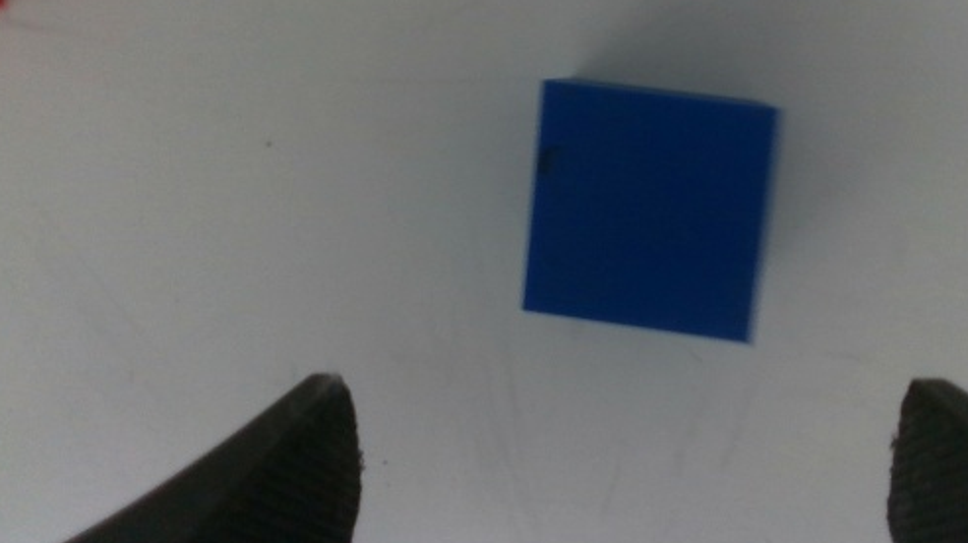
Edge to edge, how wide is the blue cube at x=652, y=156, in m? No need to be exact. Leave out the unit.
0.05
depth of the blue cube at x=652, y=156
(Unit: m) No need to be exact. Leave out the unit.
0.18
